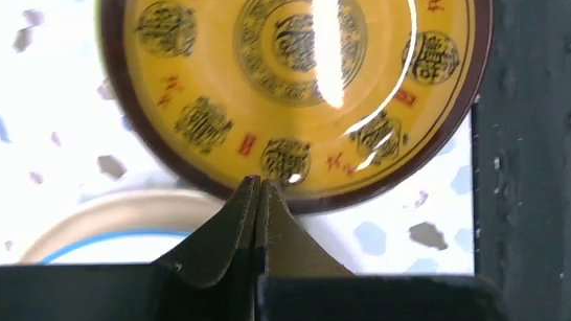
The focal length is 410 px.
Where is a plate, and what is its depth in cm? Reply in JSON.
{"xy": [294, 13], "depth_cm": 16.8}
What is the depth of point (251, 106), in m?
0.176
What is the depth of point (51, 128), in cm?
20.5
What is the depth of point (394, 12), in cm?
16.3
